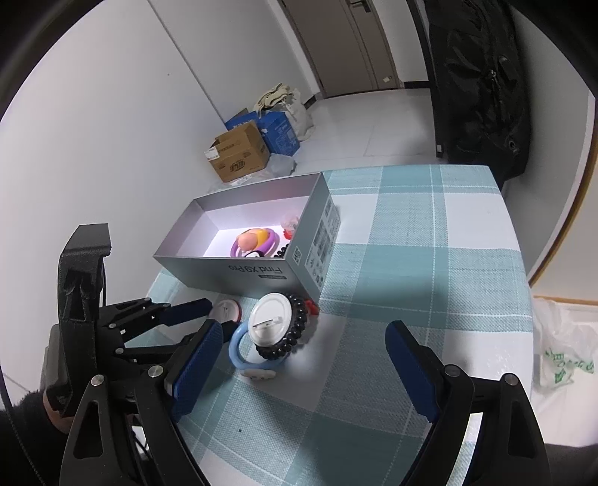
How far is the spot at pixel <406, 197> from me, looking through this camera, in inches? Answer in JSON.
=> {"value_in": 8.7}
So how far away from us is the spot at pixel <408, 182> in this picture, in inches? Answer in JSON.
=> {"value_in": 9.1}
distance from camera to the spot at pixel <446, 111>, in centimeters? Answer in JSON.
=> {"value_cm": 30.3}
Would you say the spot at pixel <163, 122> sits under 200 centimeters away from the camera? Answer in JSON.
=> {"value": true}
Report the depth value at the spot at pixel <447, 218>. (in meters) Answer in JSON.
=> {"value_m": 0.183}
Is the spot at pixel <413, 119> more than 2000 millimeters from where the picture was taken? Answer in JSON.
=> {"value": false}
